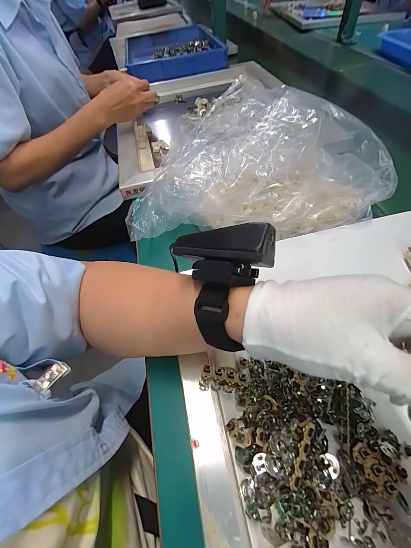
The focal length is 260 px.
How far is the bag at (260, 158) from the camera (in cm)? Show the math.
Endpoints: (144, 191), (397, 187)
Physical size: about 35.9 cm
Size in the image = sqrt((397 - 144)^2 + (191 - 187)^2) = 253 px
Depth = focal length * physical size / size in the image = 260 * 35.9 / 253 = 36.9 cm
